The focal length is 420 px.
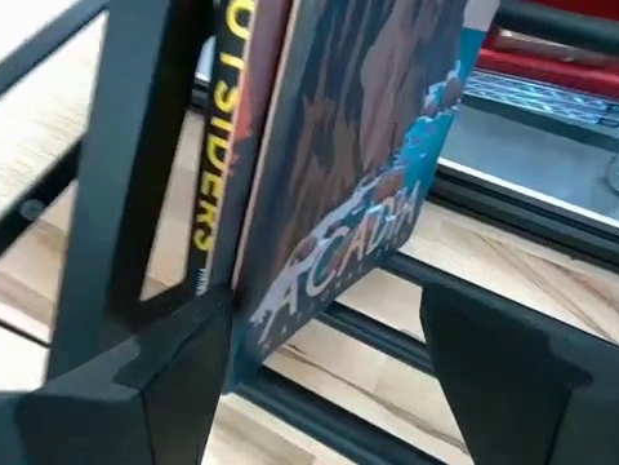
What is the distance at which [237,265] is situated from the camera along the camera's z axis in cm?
11.0

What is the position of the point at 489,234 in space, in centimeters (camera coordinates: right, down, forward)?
(12.2, 0.1, 28.9)

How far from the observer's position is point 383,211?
0.18m

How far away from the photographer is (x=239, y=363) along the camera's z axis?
0.418 feet

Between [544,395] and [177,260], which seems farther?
[177,260]

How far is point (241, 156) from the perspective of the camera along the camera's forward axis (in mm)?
98

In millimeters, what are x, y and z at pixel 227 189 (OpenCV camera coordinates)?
(-20, -10, 100)

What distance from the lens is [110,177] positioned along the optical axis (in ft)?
0.33

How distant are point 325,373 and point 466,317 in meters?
0.17

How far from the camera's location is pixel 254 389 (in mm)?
143

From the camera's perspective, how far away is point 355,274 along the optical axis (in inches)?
7.38

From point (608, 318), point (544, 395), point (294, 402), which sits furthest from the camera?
point (608, 318)

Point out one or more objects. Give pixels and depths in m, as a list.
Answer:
- Acadia book (373,194): 0.167 m

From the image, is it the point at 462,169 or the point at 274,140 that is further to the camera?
the point at 462,169

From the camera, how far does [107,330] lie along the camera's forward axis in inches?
4.67

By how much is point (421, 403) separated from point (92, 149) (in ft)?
0.71

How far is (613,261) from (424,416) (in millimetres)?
159

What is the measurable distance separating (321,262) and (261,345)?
0.04 m
